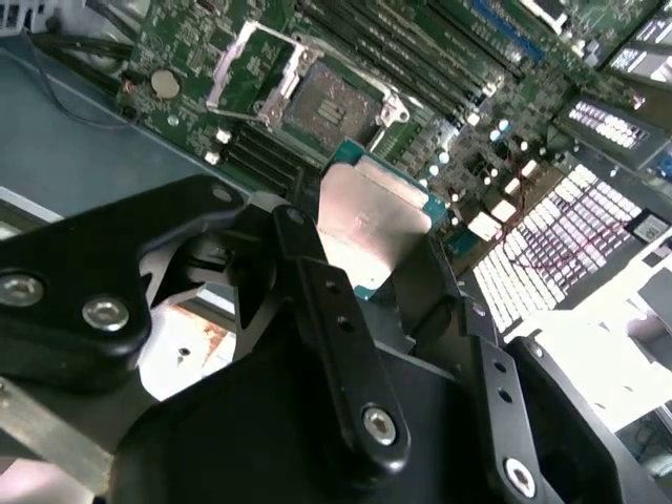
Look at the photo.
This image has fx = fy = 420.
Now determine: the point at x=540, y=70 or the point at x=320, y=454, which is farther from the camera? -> point at x=540, y=70
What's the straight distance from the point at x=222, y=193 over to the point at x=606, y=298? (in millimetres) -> 206
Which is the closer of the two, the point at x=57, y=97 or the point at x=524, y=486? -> point at x=524, y=486
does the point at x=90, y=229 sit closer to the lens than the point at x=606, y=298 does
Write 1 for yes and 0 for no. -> 1
